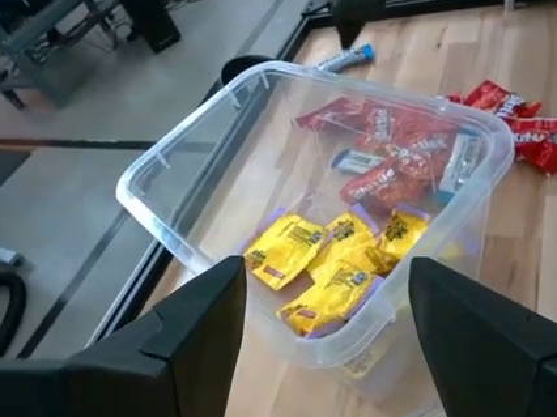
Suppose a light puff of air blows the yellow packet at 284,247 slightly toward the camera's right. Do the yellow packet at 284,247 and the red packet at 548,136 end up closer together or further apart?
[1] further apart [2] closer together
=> 2
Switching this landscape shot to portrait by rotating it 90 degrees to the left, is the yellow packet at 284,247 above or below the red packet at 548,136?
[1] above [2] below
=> 2
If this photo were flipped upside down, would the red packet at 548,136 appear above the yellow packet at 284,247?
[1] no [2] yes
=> 1
